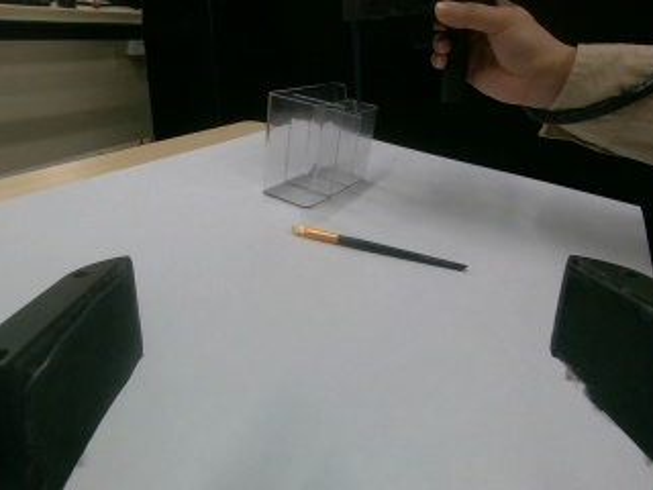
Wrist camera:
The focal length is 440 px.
Query: How far from the camera would you say the spot at (x=184, y=429) is?
Result: around 0.200 m
Query: What distance separates the spot at (x=235, y=427) from the camera?
Result: around 0.205 m
Query: What depth would a depth sensor at the camera report for the spot at (x=484, y=317)?
Result: around 0.313 m
Query: Looking at this photo, what's the depth of the spot at (x=286, y=303)?
Result: around 0.296 m
